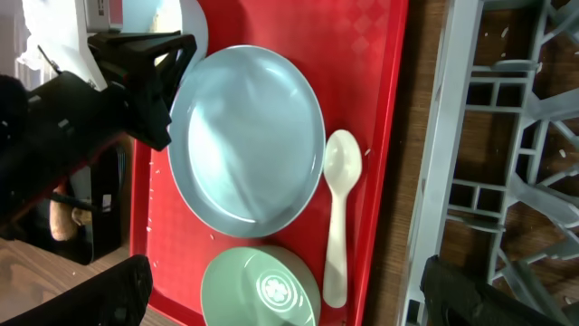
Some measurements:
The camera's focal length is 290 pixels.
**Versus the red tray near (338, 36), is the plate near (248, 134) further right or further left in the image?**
left

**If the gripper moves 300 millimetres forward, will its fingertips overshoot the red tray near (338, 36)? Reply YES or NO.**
YES

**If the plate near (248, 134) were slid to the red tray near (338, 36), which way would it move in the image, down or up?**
up

